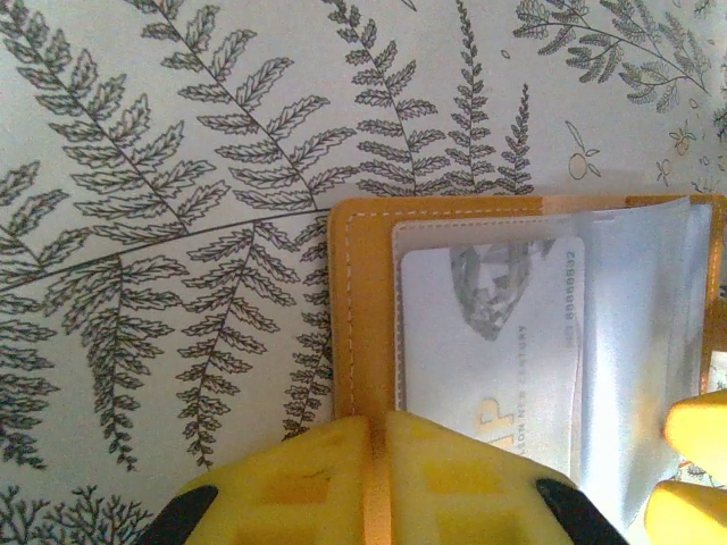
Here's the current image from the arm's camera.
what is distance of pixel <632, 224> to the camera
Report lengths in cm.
13.5cm
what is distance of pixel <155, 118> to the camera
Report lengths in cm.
7.3cm
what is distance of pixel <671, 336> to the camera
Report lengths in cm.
15.3cm
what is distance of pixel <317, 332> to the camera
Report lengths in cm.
9.0cm
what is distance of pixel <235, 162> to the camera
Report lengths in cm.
8.0cm
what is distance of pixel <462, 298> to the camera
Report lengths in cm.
10.1cm
